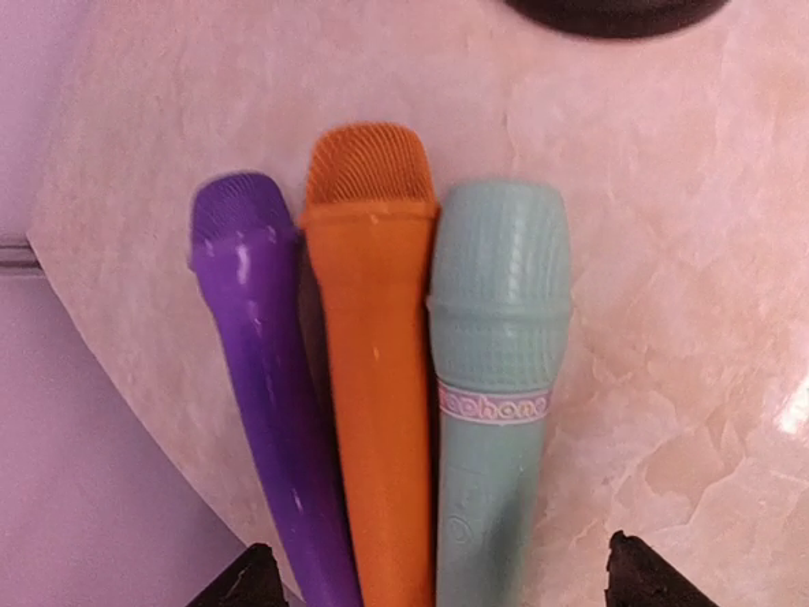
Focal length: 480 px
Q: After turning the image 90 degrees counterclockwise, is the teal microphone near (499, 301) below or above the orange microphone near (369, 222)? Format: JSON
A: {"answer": "above"}
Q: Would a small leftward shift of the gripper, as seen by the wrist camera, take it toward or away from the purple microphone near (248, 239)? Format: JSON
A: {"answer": "toward"}
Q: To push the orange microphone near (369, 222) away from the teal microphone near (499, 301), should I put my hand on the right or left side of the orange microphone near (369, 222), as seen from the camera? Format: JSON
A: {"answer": "right"}
